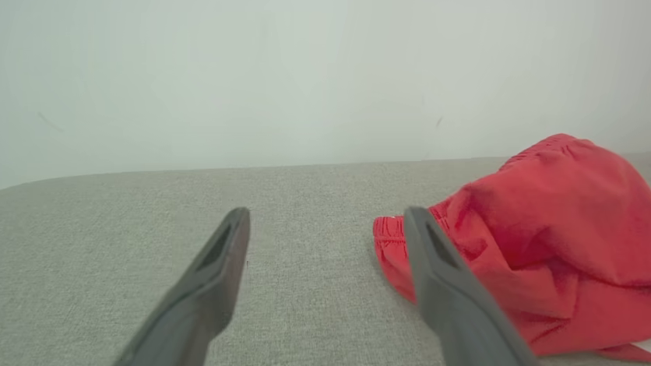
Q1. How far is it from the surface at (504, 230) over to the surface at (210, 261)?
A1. 17.3 cm

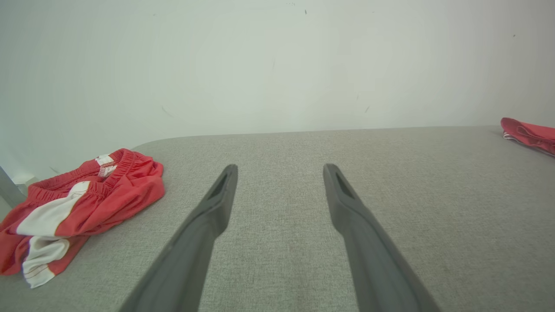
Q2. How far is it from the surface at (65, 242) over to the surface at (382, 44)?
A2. 70.1 cm

